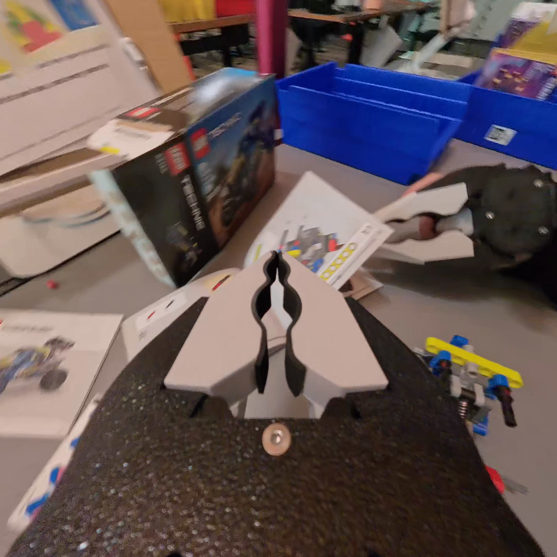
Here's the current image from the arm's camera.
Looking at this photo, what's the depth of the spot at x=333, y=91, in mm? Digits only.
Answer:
543
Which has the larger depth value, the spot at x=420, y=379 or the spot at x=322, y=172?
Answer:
spot at x=322, y=172
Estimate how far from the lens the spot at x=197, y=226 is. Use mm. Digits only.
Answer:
241
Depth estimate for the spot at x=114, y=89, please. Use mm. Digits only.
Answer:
238
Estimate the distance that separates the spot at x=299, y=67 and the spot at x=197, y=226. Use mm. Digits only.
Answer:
3755
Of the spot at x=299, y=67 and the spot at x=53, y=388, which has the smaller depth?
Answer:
spot at x=53, y=388
